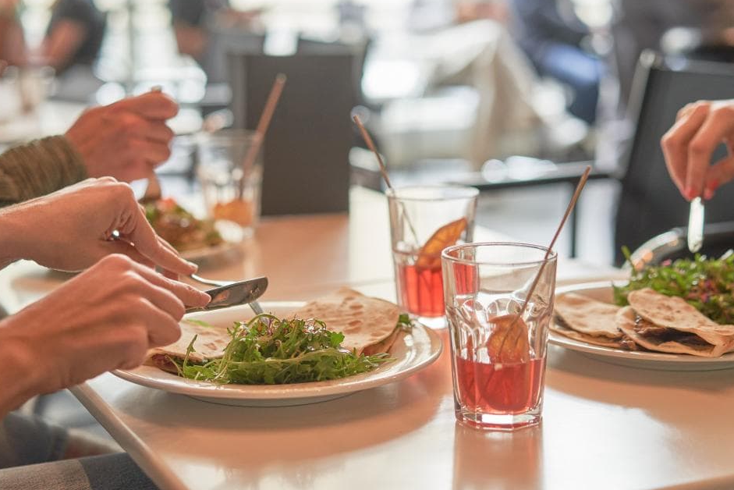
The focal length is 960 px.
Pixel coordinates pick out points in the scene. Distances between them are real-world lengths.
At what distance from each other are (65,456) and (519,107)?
458cm

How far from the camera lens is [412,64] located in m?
6.44

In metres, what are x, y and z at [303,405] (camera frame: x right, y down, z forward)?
(-0.06, 0.15, 0.87)

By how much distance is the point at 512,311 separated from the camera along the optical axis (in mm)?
840

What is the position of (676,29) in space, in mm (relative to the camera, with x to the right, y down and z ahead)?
(1653, -1151, 5097)

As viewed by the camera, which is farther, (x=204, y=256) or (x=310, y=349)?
(x=204, y=256)

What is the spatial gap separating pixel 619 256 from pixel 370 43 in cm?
178

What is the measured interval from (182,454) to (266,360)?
0.12m

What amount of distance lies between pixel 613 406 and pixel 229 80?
57.5 inches

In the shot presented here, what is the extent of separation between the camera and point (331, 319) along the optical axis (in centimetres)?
102

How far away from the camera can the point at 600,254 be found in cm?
459

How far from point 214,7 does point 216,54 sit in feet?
4.68

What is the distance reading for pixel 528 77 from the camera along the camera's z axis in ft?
19.6

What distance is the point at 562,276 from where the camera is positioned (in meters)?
1.37

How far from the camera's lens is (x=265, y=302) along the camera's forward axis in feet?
3.82

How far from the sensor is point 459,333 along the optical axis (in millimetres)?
841

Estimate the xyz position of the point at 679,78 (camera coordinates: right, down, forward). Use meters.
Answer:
(0.67, -0.36, 2.06)

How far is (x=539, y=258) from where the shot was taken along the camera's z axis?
877 millimetres

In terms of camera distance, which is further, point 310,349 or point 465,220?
point 465,220

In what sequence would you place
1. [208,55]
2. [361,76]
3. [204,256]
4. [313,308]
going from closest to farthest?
[313,308] → [204,256] → [361,76] → [208,55]

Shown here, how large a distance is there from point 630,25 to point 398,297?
176 inches

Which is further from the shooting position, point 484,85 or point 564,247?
point 484,85

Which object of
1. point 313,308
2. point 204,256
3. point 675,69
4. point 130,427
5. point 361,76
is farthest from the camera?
point 361,76
